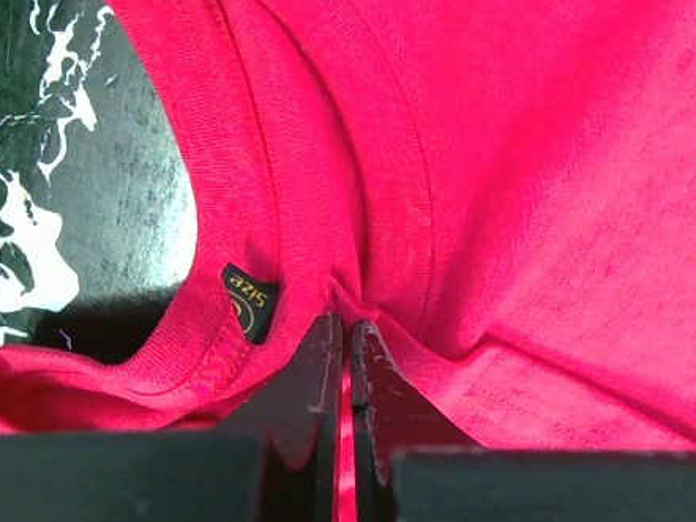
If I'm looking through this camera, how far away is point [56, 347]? The camera is 17.7 centimeters from point [56, 347].
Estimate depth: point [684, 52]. Around 13.0 centimeters.
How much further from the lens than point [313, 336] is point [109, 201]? I'd say 3.0 centimeters.
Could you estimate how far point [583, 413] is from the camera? 16.5 centimeters from the camera.
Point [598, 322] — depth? About 15.7 centimeters.
